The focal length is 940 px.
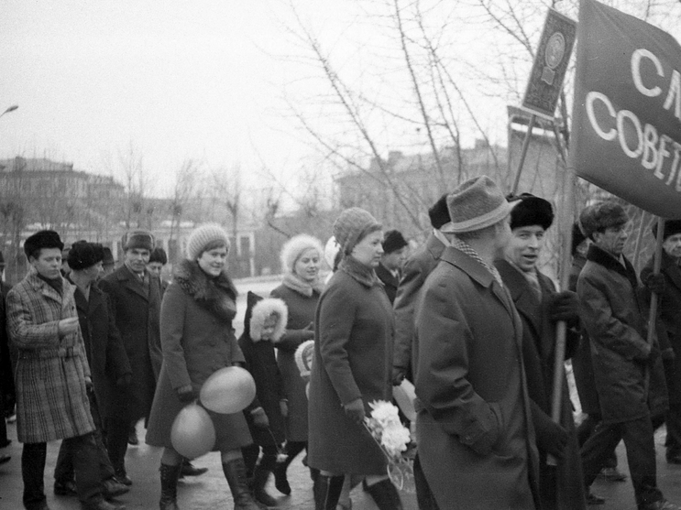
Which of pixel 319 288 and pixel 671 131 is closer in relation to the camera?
pixel 671 131

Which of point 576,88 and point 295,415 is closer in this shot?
point 576,88

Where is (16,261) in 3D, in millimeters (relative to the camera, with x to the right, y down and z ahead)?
(-2620, 52, 7693)

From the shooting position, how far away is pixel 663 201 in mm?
4826

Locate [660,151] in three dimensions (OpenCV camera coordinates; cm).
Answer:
(163, -53, 477)

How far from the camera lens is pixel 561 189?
9.31 m

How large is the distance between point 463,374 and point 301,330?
10.2 ft

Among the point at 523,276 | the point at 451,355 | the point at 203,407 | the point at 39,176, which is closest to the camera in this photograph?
the point at 451,355

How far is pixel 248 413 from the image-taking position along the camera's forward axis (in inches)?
239

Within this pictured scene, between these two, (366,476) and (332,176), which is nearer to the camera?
(366,476)

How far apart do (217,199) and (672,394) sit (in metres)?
6.68

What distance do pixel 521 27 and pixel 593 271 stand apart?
132 inches

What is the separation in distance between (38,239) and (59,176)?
2.17 m

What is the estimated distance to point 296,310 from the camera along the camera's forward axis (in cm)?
651

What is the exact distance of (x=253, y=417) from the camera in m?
6.05

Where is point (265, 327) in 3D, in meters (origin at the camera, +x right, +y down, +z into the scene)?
(-0.50, 0.48, 6.31)

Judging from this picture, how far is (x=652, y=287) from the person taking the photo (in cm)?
604

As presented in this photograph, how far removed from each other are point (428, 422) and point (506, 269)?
2.88 feet

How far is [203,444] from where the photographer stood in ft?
18.7

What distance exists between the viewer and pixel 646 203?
472 centimetres

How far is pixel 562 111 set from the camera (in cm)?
868

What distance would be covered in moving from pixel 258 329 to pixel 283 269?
542 mm

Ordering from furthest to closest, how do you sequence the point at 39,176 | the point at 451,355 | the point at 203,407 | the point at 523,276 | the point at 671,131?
1. the point at 39,176
2. the point at 203,407
3. the point at 671,131
4. the point at 523,276
5. the point at 451,355
